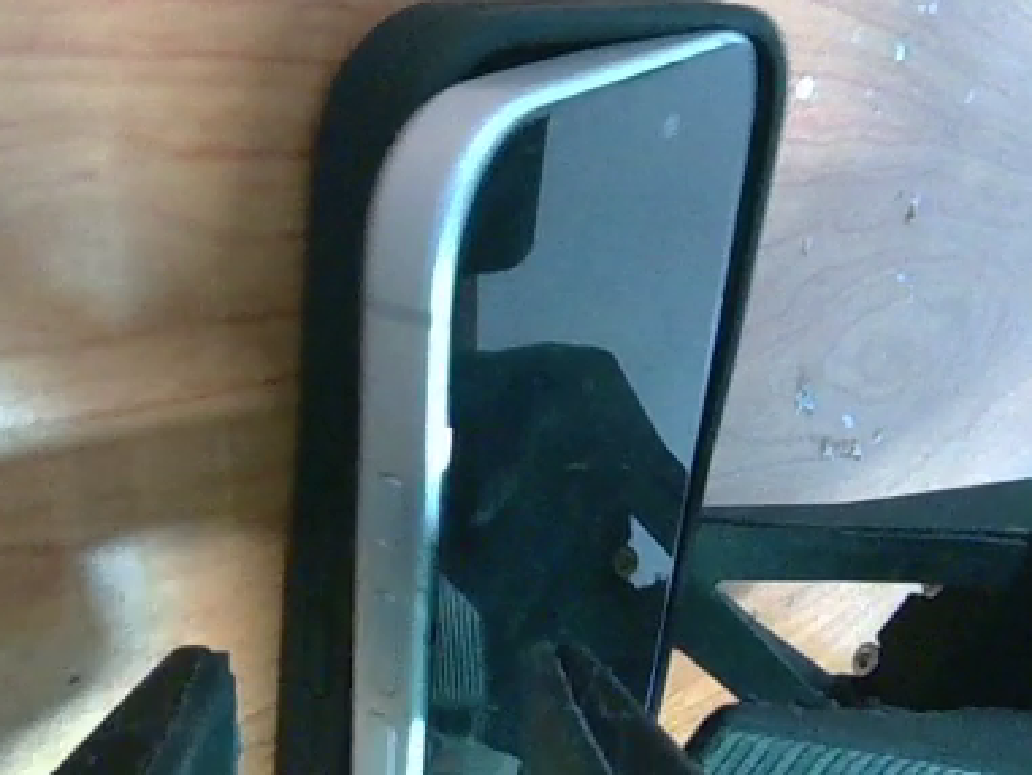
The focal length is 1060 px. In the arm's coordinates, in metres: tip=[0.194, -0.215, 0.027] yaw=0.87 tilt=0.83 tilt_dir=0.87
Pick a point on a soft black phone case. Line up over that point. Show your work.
Soft black phone case: at (432, 47)
Where the gripper would land: (369, 704)
Offset right in the picture ≈ 0.020 m
Offset up in the picture ≈ 0.054 m
Picture right, in the arm's axes = (cos(yaw), sin(yaw)) = (cos(0.87), sin(0.87)) = (0.645, 0.764)
Picture up, in the arm's axes = (-sin(yaw), cos(yaw)) = (-0.764, 0.645)
Move = offset right · picture right + offset up · picture up = 0.020 · (0.645, 0.764) + 0.054 · (-0.764, 0.645) = (-0.028, 0.050) m
Target = tip + move = (0.194, -0.215) + (-0.028, 0.050) = (0.166, -0.165) m
Distance to move = √((-0.028)² + 0.050²) = 0.057 m
Lined up already (within 0.02 m)? 0.057 ≥ 0.02, so no
